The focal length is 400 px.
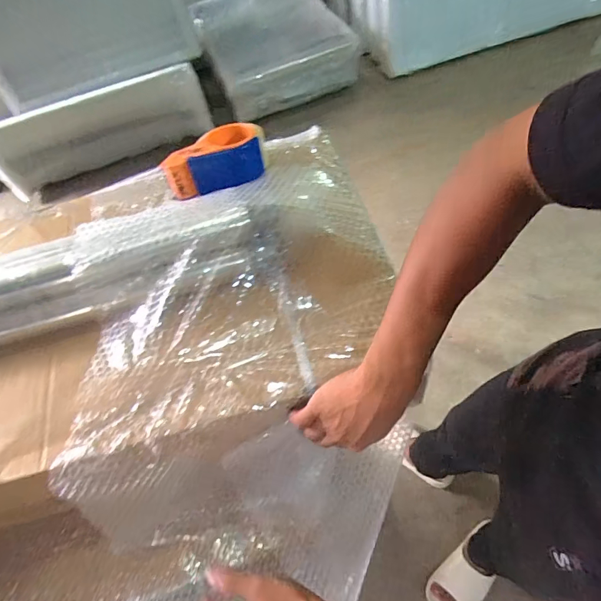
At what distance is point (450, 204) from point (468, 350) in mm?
1303

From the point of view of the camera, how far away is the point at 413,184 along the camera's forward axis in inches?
75.60

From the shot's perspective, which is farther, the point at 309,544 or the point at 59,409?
the point at 309,544

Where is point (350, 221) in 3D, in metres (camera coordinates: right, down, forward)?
(0.074, -0.117, 0.590)

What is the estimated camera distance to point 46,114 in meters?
2.318

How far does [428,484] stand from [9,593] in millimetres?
1102

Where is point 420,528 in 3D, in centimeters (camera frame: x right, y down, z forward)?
(37.4, 71.1, 125.1)

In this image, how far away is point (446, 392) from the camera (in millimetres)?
1460

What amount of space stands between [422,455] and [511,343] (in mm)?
633

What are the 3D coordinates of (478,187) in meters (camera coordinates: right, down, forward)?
(0.144, -0.092, 0.325)

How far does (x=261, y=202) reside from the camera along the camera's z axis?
541mm

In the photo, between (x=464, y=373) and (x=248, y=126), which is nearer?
(x=248, y=126)

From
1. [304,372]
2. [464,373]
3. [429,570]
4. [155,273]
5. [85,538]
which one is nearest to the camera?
[304,372]

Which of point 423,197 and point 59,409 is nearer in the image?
point 59,409

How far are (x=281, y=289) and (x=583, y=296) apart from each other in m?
1.527

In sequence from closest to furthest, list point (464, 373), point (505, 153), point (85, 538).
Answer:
point (505, 153) → point (85, 538) → point (464, 373)

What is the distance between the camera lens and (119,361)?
502 millimetres

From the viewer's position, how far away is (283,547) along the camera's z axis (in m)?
0.549

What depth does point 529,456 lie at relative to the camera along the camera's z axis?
0.474 meters

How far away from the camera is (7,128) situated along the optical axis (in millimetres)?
2273

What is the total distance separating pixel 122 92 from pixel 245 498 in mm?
2550

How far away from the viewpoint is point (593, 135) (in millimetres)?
257
